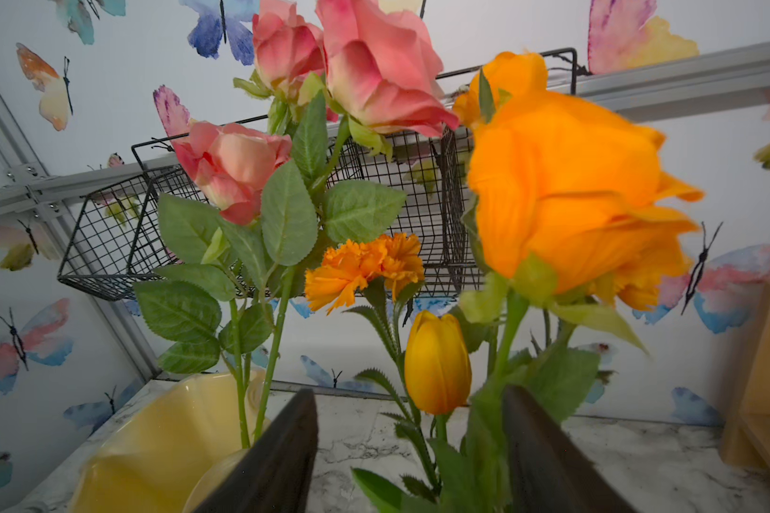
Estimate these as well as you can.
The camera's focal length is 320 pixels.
Query: Shove the yellow vase toward the broad green leaf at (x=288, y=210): does it go right or left in this picture?
A) right
B) left
Result: A
Query: If a hook dragged the yellow vase horizontally until it lined up with the picture's centre, would it move left or right?
A) right
B) left
Result: A
